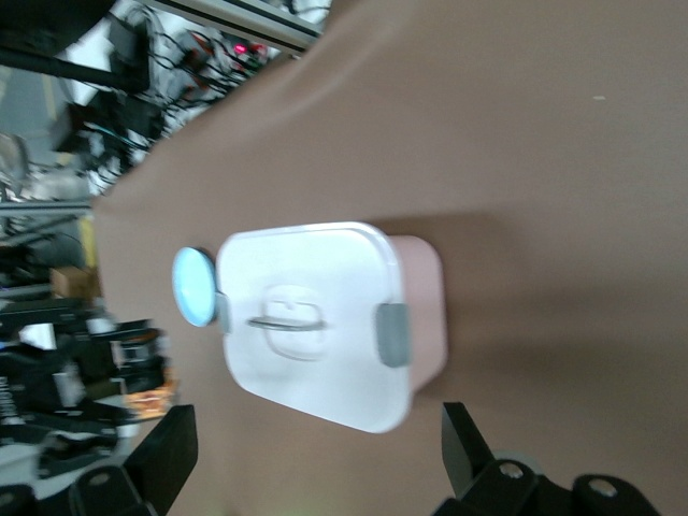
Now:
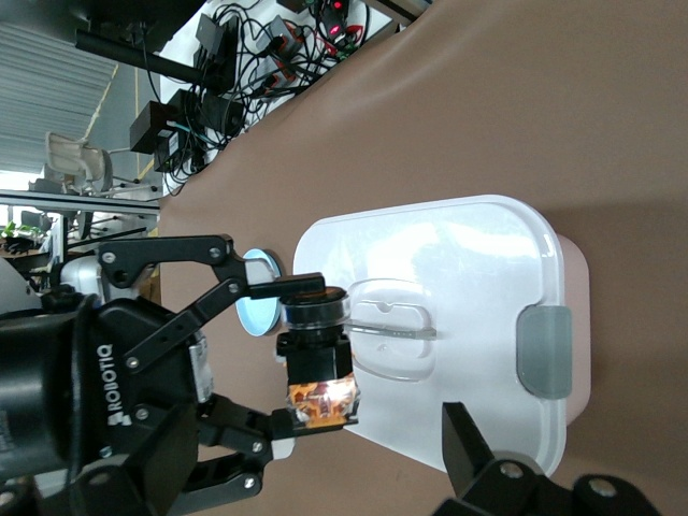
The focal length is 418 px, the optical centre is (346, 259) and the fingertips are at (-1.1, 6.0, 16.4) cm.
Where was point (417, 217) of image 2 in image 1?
[305, 237]
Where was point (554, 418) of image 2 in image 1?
[402, 381]
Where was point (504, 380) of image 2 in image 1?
[370, 356]
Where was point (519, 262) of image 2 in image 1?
[372, 274]
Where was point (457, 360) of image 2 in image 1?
[340, 344]
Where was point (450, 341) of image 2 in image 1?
[336, 330]
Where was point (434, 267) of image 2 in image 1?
[319, 275]
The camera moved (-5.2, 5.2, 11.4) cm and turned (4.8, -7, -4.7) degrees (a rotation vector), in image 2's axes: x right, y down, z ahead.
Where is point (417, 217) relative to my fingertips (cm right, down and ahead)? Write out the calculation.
In image 1: (305, 237)
Lens distortion: small
With the camera's turn undone = (305, 237) rotated by (-4.8, 7, 4.7) degrees = (357, 271)
Parallax in x = 357 - 417 = -60 px
Pixels from centre = 357 - 346 = 11 px
Depth = (focal length * move right - pixels from centre * move ahead) / parallax = (418 * (-5.2) - 11 * 11.4) / (-60) = (-2173.6 - 125.4) / (-60) = -2299 / (-60) = 38.3 cm
Right of the camera = (x - centre x) * depth / focal length = (417 - 346) * 38.3 / 418 = 6.5 cm
Down from the camera = (y - centre y) * depth / focal length = (217 - 259) * 38.3 / 418 = -3.8 cm
From the fingertips = (right, down, depth) - fingertips = (6.5, -3.8, 38.3) - (-1.1, 6.0, 16.4) = (7.6, -9.8, 21.9) cm
Is that point where the fingertips would close? no
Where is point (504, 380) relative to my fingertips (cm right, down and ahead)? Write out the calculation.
In image 1: (370, 356)
Lens distortion: small
With the camera's turn undone = (370, 356) rotated by (-4.8, 7, 4.7) degrees = (413, 399)
Parallax in x = 413 - 504 = -91 px
Pixels from centre = 413 - 346 = 67 px
Depth = (focal length * move right - pixels from centre * move ahead) / parallax = (418 * (-5.2) - 67 * 11.4) / (-91) = (-2173.6 - 763.8) / (-91) = -2937.4 / (-91) = 32.3 cm
Right of the camera: about 12.3 cm
Down from the camera: about 9.4 cm
From the fingertips = (right, down, depth) - fingertips = (12.3, 9.4, 32.3) - (-1.1, 6.0, 16.4) = (13.4, 3.4, 15.9) cm
Is that point where the fingertips would close? no
